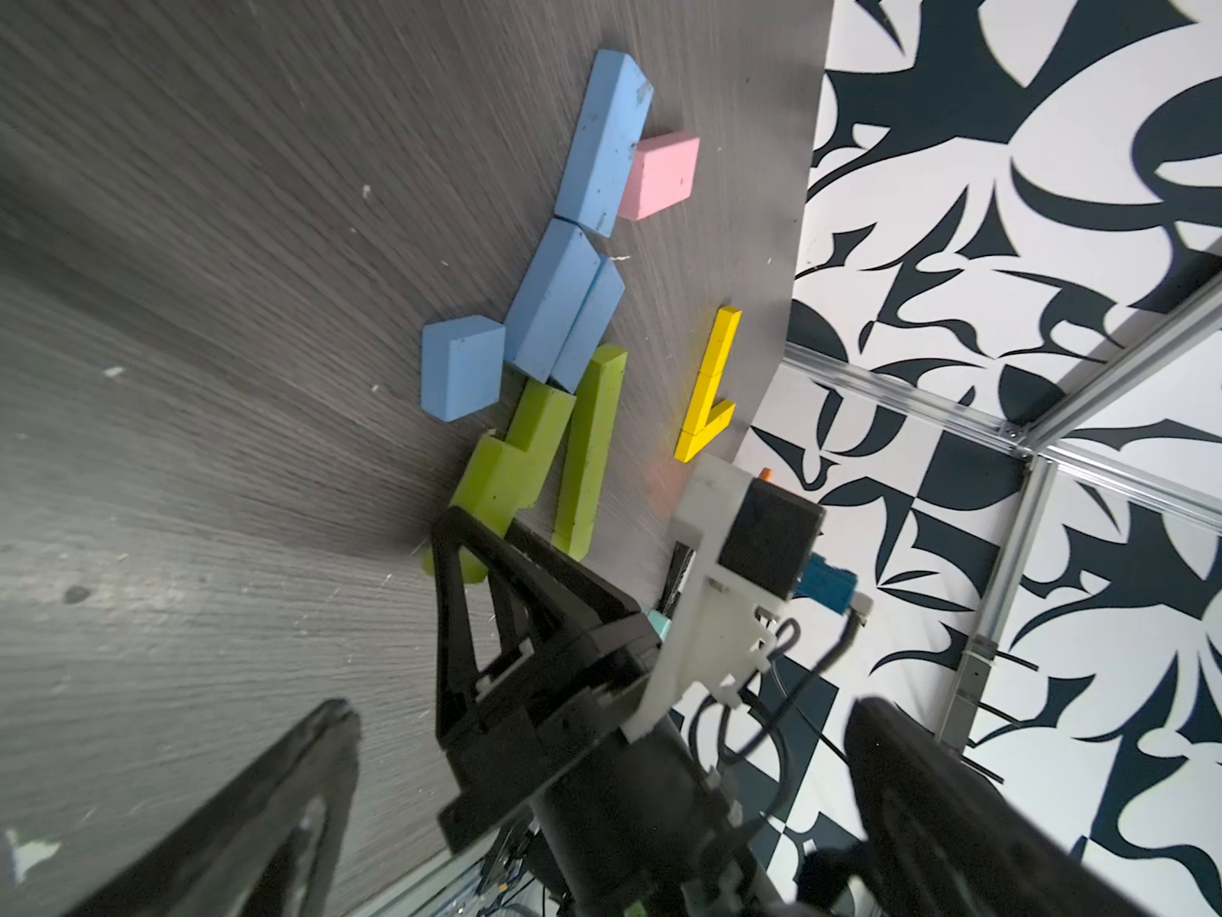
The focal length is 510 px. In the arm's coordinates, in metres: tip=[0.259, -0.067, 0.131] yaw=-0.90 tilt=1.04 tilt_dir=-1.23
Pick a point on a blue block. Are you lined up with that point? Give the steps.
Blue block: pixel (618, 90)
Going straight down, the gripper lands at: (228, 476)
Offset right in the picture ≈ 0.175 m
Offset up in the picture ≈ 0.058 m
Picture right, in the arm's axes = (cos(yaw), sin(yaw)) = (cos(-0.90), sin(-0.90)) = (0.622, -0.783)
Picture up, in the arm's axes = (-sin(yaw), cos(yaw)) = (0.783, 0.622)
Move = offset right × picture right + offset up × picture up = 0.175 × (0.622, -0.783) + 0.058 × (0.783, 0.622) = (0.154, -0.101) m
Goal = tip + move = (0.259, -0.067) + (0.154, -0.101) = (0.413, -0.168) m
Length of the move = √(0.154² + (-0.101)²) = 0.184 m
Lined up (within 0.02 m)? 0.184 ≥ 0.02, so no
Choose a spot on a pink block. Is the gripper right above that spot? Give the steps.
Pink block: pixel (659, 186)
Going straight down, the gripper lands at: (228, 476)
Offset right in the picture ≈ 0.217 m
Offset up in the picture ≈ 0.013 m
Picture right, in the arm's axes = (cos(yaw), sin(yaw)) = (cos(-0.90), sin(-0.90)) = (0.622, -0.783)
Picture up, in the arm's axes = (-sin(yaw), cos(yaw)) = (0.783, 0.622)
Move = offset right × picture right + offset up × picture up = 0.217 × (0.622, -0.783) + 0.013 × (0.783, 0.622) = (0.145, -0.162) m
Goal = tip + move = (0.259, -0.067) + (0.145, -0.162) = (0.404, -0.229) m
Length of the move = √(0.145² + (-0.162)²) = 0.217 m
Lined up (within 0.02 m)? 0.217 ≥ 0.02, so no
